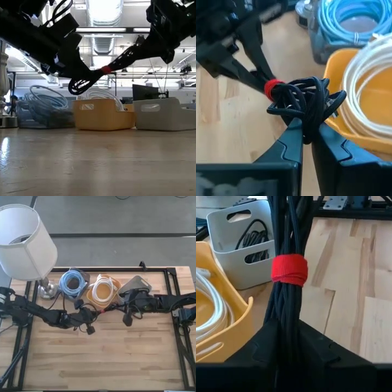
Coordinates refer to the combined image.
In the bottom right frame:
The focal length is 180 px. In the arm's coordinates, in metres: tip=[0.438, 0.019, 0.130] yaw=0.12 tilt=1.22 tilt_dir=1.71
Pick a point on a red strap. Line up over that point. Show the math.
Red strap: pixel (290, 269)
Going straight down, the gripper lands at: (285, 326)
Error right in the image ≈ 0.004 m
Error up in the image ≈ 0.007 m
Image right, in the arm's axes = (cos(yaw), sin(yaw)) = (cos(0.12), sin(0.12)) = (0.993, 0.120)
Image up, in the arm's axes = (-sin(yaw), cos(yaw)) = (-0.120, 0.993)
Move = error right × image right + error up × image up = 0.004 × (0.993, 0.120) + 0.007 × (-0.120, 0.993) = (0.003, 0.007) m
New position = tip + move = (0.438, 0.019) + (0.003, 0.007) = (0.441, 0.026) m
Distance to move = √(0.003² + 0.007²) = 0.008 m
Lined up already (within 0.02 m)? 0.008 < 0.02, so yes
